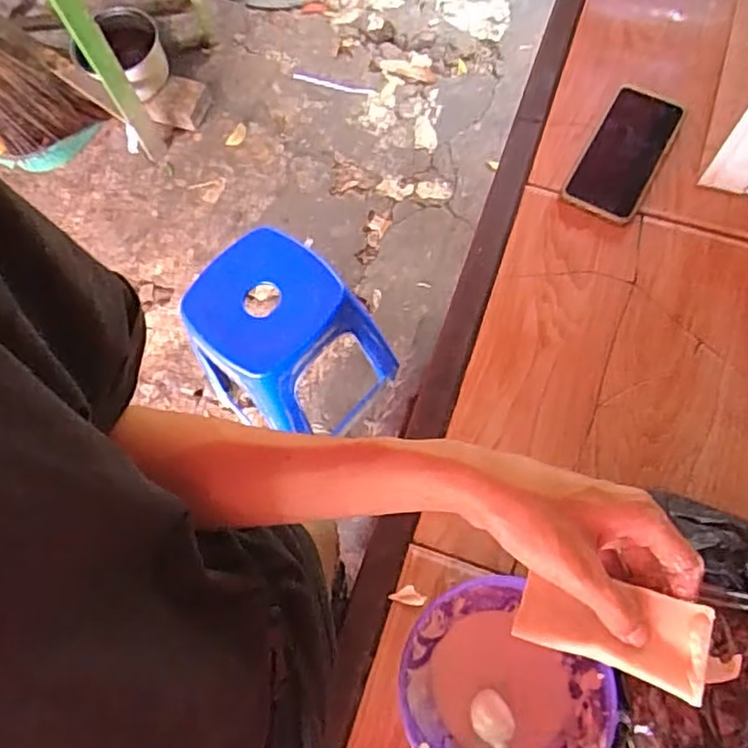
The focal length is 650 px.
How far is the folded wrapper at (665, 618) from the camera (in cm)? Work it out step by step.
Edges: (523, 589), (725, 668)
Real span across the view ≈ 12.4 cm
Span in pixels = √((725 − 523)² + (668 − 589)²) = 217 px
Depth = focal length × real span / span in pixels = 650 × 12.4 / 217 = 37.1 cm
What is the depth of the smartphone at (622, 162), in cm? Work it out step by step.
Edges: (652, 95), (593, 213)
Real span across the view ≈ 14.4 cm
Span in pixels = √((652 − 593)² + (213 − 95)²) = 132 px
Depth = focal length × real span / span in pixels = 650 × 14.4 / 132 = 70.9 cm
